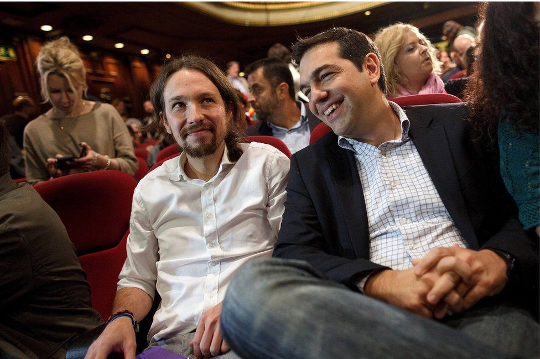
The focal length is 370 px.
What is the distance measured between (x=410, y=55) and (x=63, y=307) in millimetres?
2313

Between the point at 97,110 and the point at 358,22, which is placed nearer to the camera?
the point at 97,110

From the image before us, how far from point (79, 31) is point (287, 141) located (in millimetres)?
5552

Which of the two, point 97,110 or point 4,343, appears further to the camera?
point 97,110

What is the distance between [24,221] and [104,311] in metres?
0.55

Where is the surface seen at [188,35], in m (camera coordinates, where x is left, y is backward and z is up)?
(1.75, -8.06, 3.11)

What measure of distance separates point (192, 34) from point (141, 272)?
24.9ft

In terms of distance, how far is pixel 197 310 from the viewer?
3.94 ft

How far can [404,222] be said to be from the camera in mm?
1098

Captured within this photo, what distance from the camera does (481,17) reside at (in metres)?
1.17

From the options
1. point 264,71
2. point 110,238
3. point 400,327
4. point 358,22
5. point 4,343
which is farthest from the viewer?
point 358,22

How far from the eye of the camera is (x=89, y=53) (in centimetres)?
753

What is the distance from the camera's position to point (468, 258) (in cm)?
87

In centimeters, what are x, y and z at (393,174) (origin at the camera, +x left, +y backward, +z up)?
(-39, -117, 2)

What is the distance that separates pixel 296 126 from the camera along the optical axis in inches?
121

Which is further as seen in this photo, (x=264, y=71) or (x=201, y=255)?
(x=264, y=71)

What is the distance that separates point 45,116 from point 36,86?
507cm

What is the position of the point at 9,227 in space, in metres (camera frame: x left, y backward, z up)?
(0.80, -1.15, -0.15)

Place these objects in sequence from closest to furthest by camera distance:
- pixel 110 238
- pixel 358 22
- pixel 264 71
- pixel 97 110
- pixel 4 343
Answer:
1. pixel 4 343
2. pixel 110 238
3. pixel 97 110
4. pixel 264 71
5. pixel 358 22

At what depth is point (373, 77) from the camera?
4.33ft

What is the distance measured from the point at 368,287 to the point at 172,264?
0.70 metres

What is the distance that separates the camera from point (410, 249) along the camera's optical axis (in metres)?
1.06

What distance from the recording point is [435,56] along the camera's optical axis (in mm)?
2537
